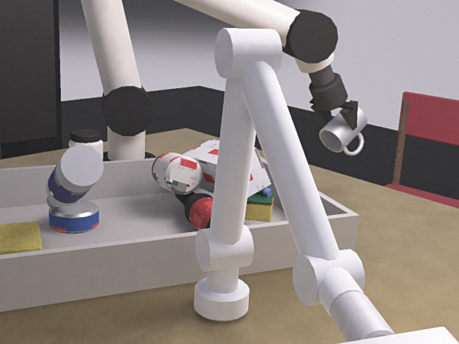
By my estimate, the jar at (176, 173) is 116.4 cm from the camera.
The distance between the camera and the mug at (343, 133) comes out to 151.1 cm.
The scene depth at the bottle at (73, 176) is 91.5 cm.
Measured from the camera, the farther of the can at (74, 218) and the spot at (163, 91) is the spot at (163, 91).
